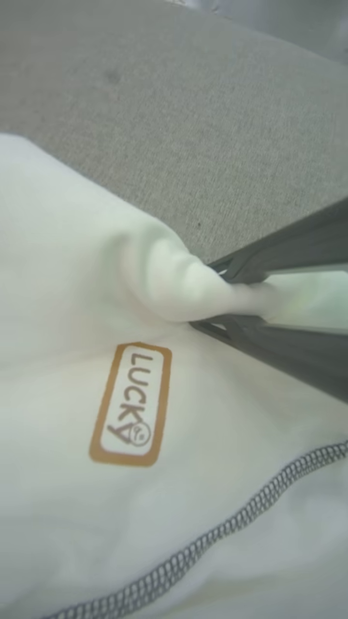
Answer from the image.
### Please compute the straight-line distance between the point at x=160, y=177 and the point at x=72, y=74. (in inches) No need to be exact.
Approximately 4 inches

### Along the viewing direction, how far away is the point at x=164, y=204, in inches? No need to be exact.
Approximately 5 inches

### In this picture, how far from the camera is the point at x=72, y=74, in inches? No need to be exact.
Approximately 6 inches

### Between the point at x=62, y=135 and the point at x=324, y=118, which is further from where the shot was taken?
The point at x=324, y=118

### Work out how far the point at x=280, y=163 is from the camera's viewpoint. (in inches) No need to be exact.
Approximately 6 inches

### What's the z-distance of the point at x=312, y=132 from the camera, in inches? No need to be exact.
Approximately 6 inches

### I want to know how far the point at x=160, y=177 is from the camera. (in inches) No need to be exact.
Approximately 5 inches

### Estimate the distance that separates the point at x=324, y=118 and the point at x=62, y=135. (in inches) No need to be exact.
Approximately 7 inches

